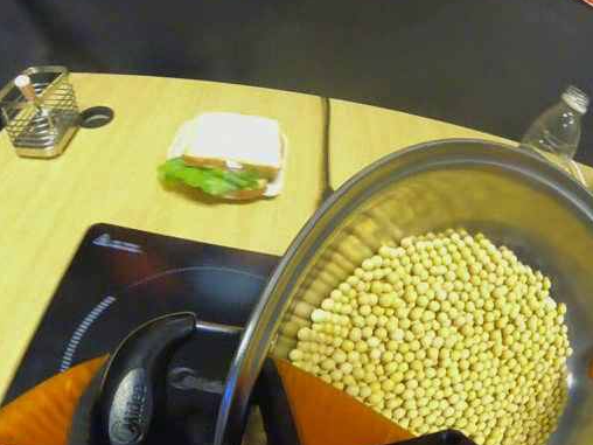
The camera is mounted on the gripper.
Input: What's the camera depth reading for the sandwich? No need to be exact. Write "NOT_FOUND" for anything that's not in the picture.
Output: 384 millimetres
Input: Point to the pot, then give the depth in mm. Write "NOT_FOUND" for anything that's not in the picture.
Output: column 441, row 363, 189 millimetres
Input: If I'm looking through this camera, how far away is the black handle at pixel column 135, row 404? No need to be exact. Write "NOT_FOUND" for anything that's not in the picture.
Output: 96 millimetres
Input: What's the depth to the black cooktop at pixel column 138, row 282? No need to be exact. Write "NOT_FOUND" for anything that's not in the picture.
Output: 266 millimetres
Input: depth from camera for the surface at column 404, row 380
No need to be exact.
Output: 180 millimetres
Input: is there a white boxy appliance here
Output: nope
